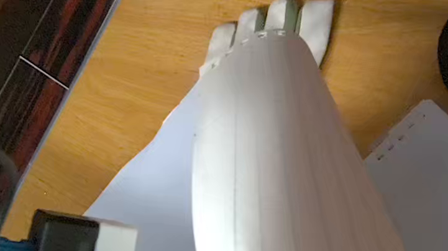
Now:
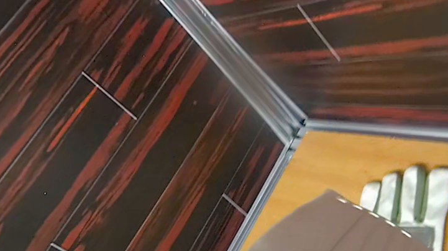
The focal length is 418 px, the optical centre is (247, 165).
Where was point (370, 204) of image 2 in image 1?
[220, 54]
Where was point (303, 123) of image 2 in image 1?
out of view
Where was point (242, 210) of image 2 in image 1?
[58, 80]
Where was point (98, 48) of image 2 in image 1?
out of view
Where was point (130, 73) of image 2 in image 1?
out of view
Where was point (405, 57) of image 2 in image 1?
out of view
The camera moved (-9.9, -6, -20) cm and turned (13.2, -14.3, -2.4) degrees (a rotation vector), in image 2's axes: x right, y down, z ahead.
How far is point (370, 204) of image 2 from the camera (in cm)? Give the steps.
In image 1: (220, 54)
Lens distortion: small, but non-square pixels can throw off triangulation
Depth ≈ 62.0 cm
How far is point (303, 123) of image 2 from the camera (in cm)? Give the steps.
In image 1: out of view, so can't triangulate
Depth ≈ 85.5 cm
